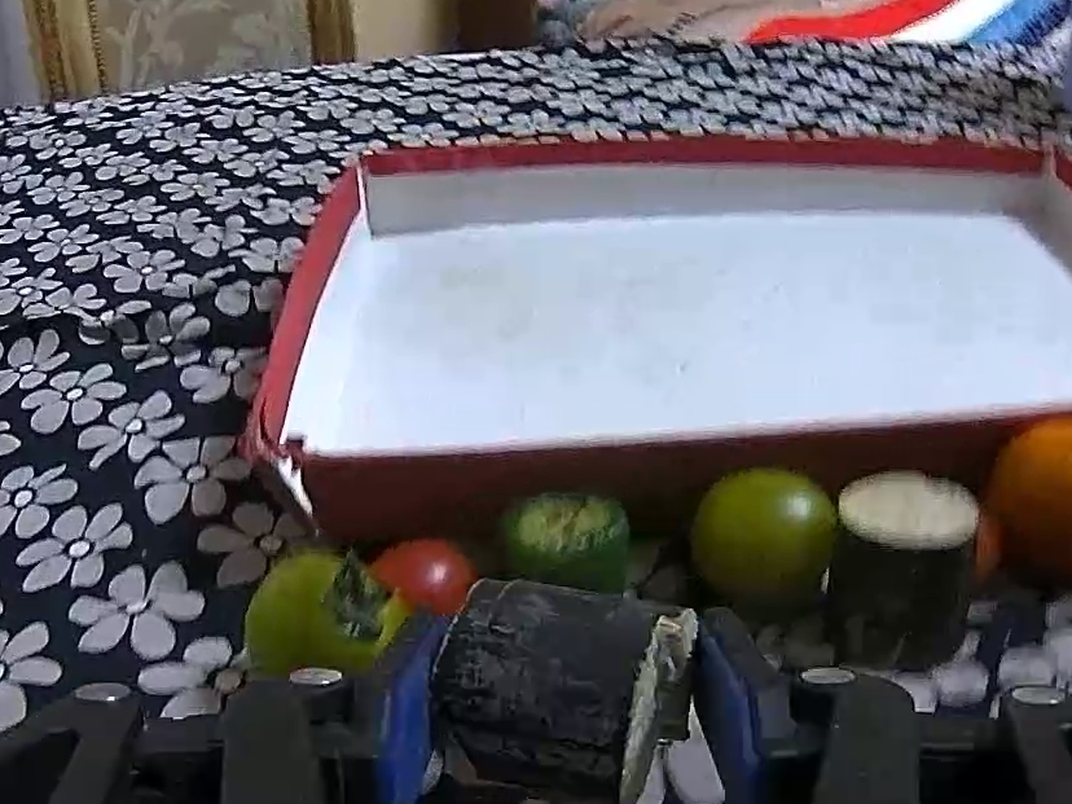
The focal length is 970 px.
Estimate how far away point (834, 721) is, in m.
0.09
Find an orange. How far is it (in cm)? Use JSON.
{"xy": [1067, 495], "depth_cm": 21.4}
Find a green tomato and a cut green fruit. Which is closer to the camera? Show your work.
Green tomato: at (313, 614), depth: about 18.3 cm
Cut green fruit: at (566, 537), depth: about 21.8 cm
Compare the depths: 18.3 < 21.8
Answer: green tomato
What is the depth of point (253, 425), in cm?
23.6
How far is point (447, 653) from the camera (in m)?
0.14
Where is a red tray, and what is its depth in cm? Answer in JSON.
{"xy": [839, 460], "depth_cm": 23.8}
